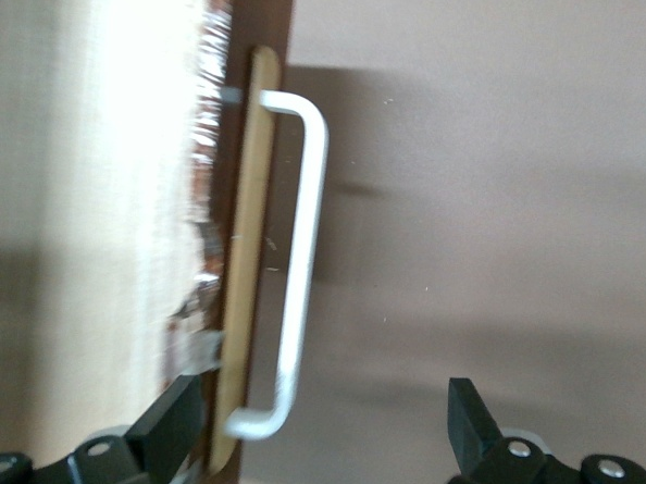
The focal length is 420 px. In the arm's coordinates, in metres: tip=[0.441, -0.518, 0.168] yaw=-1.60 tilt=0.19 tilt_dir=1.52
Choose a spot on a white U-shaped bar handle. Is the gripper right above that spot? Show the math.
White U-shaped bar handle: at (247, 423)
Going straight down, the gripper lands at: (381, 288)
Error right in the picture ≈ -0.046 m
Error up in the picture ≈ -0.033 m
Picture right, in the arm's axes = (cos(yaw), sin(yaw)) = (cos(-1.60), sin(-1.60)) = (-0.029, -1.000)
Picture up, in the arm's axes = (-sin(yaw), cos(yaw)) = (1.000, -0.029)
Move = error right × picture right + error up × picture up = -0.046 × (-0.029, -1.000) + (-0.033) × (1.000, -0.029) = (-0.032, 0.047) m
Target = tip + move = (0.441, -0.518) + (-0.032, 0.047) = (0.409, -0.471) m
Distance to move = √((-0.032)² + 0.047²) = 0.057 m
Lined up (within 0.02 m)? 0.057 ≥ 0.02, so no
